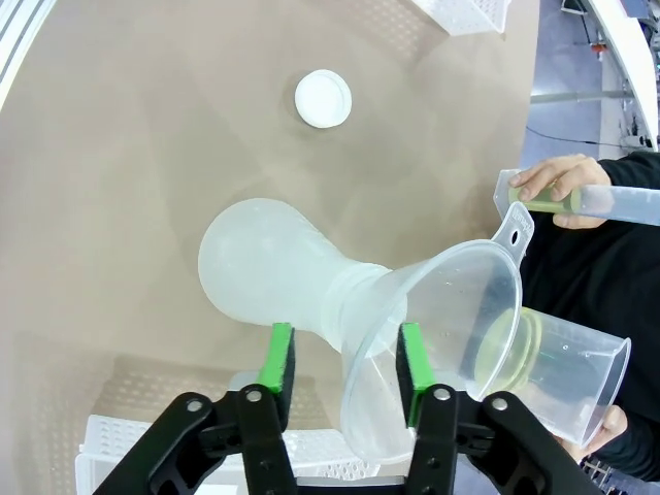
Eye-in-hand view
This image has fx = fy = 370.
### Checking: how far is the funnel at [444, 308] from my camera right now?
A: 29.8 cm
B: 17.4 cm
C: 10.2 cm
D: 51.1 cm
B

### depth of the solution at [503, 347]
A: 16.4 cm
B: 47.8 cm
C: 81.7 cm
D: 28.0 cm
A

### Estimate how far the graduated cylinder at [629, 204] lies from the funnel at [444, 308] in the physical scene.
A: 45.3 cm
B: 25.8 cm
B

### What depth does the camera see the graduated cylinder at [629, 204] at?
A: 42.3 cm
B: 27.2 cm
B

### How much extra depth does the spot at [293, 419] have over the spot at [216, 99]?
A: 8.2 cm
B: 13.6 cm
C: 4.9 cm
A

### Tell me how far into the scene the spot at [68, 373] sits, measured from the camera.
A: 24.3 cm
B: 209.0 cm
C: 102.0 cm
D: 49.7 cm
A

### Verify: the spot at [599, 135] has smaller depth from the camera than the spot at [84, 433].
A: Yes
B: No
B

